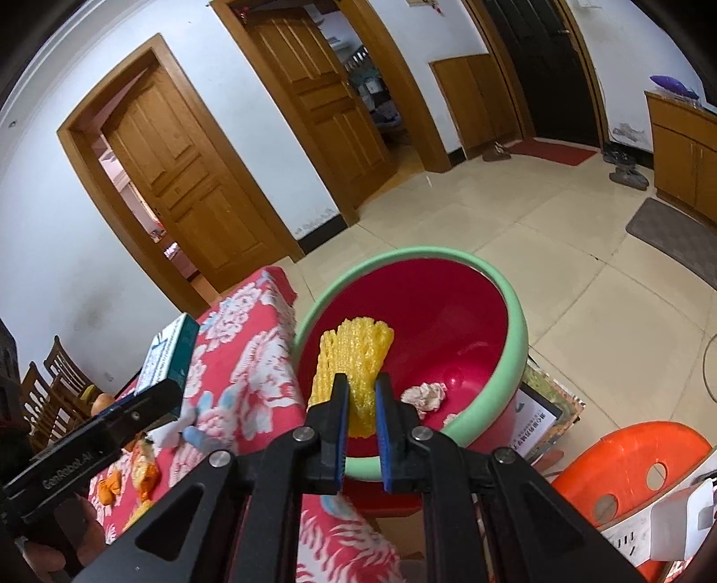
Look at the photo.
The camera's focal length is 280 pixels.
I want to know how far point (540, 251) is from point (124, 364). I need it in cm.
292 centimetres
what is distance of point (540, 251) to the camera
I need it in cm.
92 centimetres
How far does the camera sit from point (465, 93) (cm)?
155 centimetres
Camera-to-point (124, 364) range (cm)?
168 centimetres
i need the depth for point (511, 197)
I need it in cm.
126 centimetres
